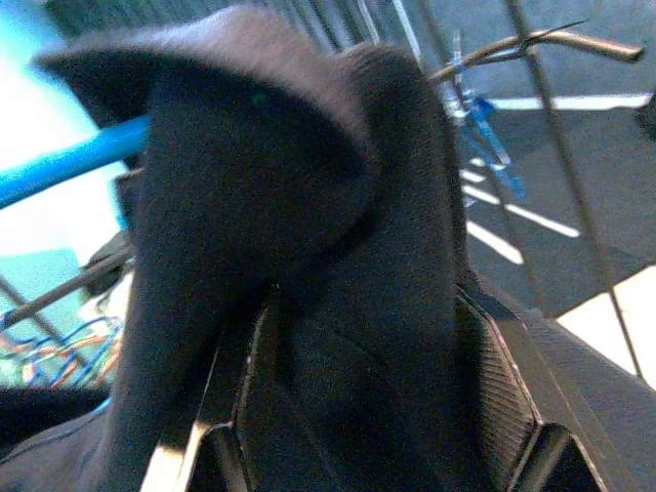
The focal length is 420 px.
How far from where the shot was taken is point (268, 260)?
0.086m

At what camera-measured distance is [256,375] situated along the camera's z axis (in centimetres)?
6.9

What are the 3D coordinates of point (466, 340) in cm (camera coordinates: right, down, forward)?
(2.6, 1.9, 8.0)

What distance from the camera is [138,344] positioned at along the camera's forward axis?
0.237 ft

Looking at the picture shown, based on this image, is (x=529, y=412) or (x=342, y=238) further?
(x=342, y=238)

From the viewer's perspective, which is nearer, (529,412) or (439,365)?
(529,412)

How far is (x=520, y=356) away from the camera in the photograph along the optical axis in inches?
2.63

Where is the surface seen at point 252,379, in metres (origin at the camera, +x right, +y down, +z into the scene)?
(-0.013, 0.023, 0.068)

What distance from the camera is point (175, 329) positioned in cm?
7.2

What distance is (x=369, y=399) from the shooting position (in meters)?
0.093

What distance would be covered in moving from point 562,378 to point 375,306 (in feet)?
0.125

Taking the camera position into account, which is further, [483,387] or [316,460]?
[316,460]

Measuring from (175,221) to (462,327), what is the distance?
2.24 inches

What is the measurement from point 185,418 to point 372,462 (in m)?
0.051

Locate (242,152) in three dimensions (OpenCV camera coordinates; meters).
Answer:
(-0.015, -0.014, 0.070)

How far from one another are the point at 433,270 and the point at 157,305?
0.179 feet

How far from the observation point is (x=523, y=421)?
0.205 ft

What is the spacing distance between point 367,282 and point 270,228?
2.5 centimetres

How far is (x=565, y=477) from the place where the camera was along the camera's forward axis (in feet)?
0.199

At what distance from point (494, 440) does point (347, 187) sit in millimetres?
52

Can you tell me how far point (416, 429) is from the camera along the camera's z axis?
8.8 cm
